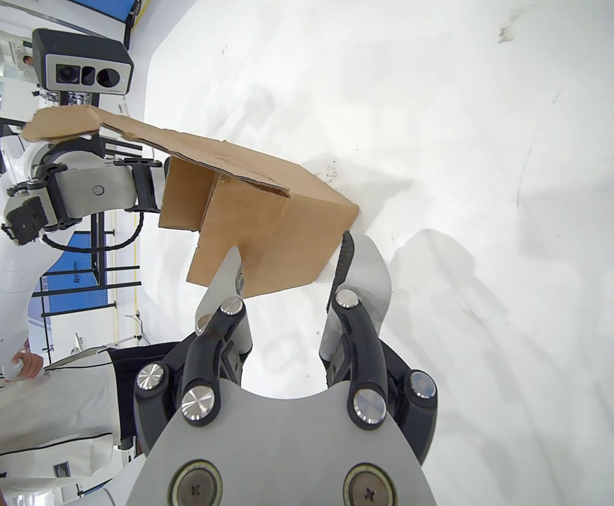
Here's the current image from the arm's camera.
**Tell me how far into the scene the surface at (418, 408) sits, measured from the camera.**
61 mm

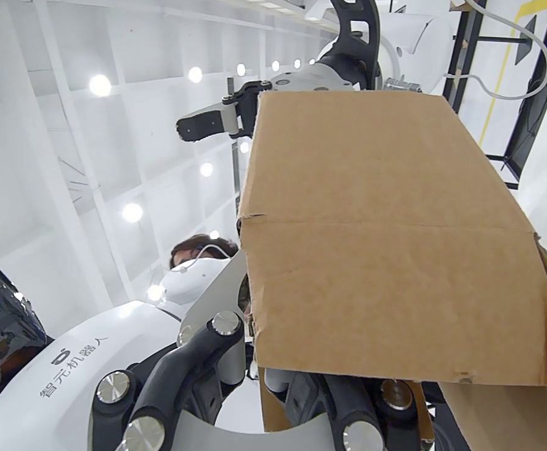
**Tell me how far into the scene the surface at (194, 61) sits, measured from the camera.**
4565 mm

